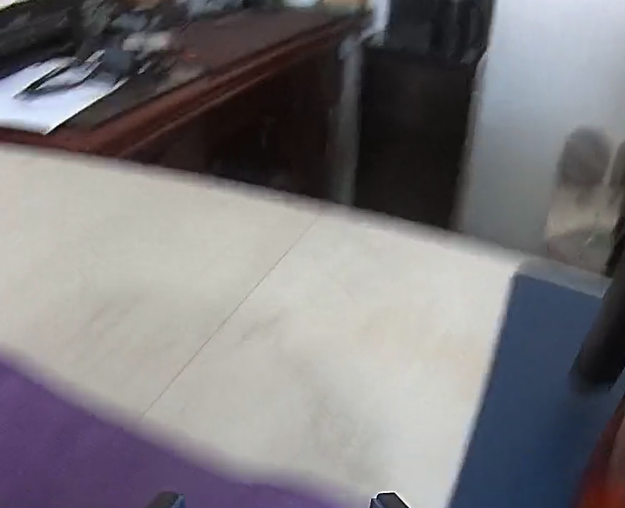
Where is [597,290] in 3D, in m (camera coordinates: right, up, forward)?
(0.211, -0.020, 0.430)

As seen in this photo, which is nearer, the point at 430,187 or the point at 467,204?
the point at 430,187

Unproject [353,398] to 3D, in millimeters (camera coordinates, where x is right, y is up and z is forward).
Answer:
(22, -74, 320)

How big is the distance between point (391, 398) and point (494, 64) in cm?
163.2

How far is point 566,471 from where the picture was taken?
0.922ft

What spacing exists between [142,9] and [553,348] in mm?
1291

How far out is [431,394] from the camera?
326 mm

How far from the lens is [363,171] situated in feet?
5.86

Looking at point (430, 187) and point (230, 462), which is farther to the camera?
point (430, 187)

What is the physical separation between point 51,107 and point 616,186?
155.2cm

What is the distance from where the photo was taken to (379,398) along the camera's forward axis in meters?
0.32

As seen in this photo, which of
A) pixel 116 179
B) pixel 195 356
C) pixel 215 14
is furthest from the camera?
pixel 215 14

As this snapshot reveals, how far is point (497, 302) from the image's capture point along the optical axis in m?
0.41

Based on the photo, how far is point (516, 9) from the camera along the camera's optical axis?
1647mm

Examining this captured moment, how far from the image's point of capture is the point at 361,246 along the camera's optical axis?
45.7 centimetres

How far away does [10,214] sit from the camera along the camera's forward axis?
19.05 inches

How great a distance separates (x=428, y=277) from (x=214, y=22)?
1.13m

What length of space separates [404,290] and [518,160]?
5.120 ft

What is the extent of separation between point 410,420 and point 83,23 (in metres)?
1.06

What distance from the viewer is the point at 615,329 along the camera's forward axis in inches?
11.45

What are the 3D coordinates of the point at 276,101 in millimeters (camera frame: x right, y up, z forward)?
(-86, 389, 1565)

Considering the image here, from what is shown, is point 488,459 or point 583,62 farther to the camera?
point 583,62

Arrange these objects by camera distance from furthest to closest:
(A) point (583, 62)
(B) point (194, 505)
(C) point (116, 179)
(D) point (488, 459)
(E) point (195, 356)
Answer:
(A) point (583, 62), (C) point (116, 179), (E) point (195, 356), (D) point (488, 459), (B) point (194, 505)
